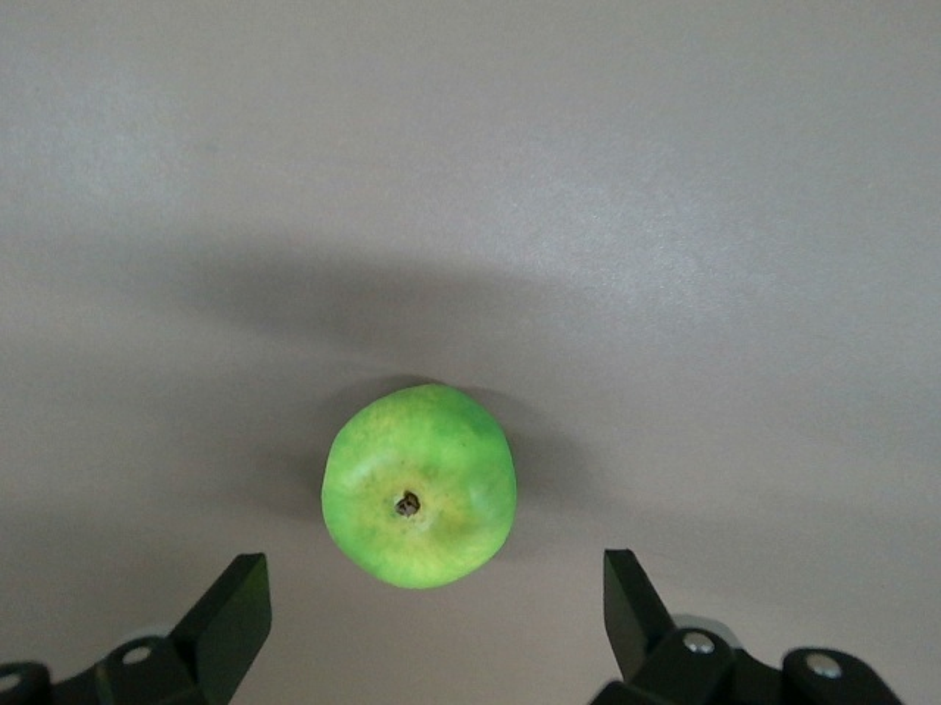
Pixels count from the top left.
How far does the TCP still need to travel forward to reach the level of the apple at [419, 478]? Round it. Approx. 3 centimeters.
